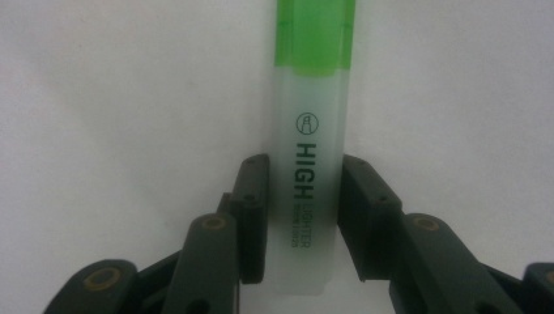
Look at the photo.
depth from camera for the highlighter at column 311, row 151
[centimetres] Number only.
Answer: 8.3
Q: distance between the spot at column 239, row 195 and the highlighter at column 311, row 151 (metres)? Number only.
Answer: 0.025
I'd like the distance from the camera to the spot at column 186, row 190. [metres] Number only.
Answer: 0.115
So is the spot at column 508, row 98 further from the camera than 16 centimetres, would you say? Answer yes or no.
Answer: no
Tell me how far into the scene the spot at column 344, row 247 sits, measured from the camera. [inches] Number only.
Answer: 4.3
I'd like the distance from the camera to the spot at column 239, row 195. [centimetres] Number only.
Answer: 7.3
